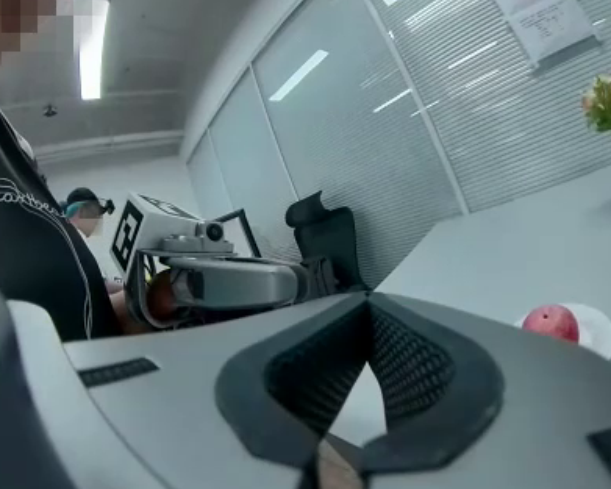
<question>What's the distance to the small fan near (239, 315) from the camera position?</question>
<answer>no small fan in view</answer>
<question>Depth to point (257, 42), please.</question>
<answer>around 1.52 meters</answer>
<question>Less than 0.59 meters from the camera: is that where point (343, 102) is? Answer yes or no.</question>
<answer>no</answer>
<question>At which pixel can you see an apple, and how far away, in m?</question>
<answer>(549, 321), 0.19 meters</answer>
